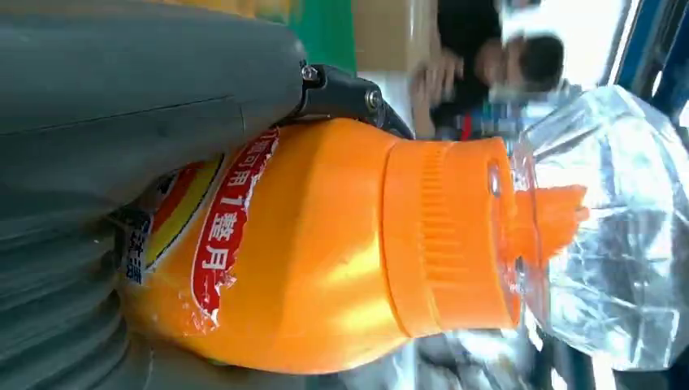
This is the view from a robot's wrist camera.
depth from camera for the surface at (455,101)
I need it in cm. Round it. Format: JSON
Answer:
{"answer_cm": 133}
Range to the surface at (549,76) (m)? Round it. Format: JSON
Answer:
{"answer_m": 1.14}
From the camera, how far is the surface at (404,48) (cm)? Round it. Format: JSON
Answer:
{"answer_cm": 71}
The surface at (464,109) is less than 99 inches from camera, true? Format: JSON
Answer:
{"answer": true}
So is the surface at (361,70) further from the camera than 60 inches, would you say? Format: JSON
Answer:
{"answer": false}
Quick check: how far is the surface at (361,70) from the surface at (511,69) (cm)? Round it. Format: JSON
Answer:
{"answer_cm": 69}
